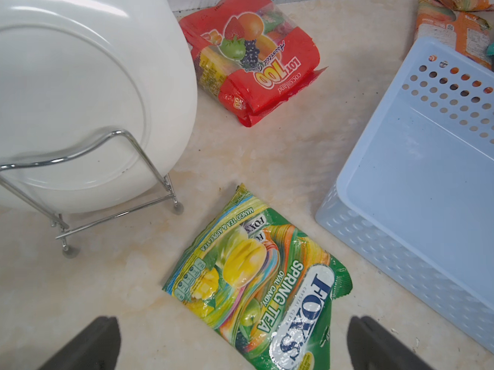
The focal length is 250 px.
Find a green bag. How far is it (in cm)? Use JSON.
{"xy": [262, 285], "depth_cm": 24.4}
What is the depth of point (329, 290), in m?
0.247
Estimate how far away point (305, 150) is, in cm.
31.9
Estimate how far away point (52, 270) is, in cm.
24.5
